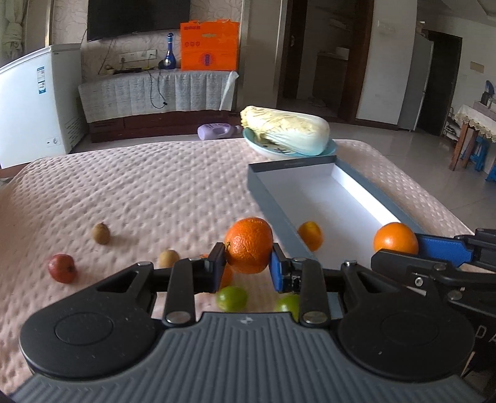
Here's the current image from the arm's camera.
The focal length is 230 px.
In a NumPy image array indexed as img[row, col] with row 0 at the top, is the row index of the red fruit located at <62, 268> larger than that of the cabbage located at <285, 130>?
Yes

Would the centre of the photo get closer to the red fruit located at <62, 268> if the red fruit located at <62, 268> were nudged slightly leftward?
No

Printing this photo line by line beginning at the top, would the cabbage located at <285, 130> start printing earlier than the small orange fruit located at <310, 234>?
Yes

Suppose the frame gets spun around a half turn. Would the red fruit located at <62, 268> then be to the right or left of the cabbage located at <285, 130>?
Right

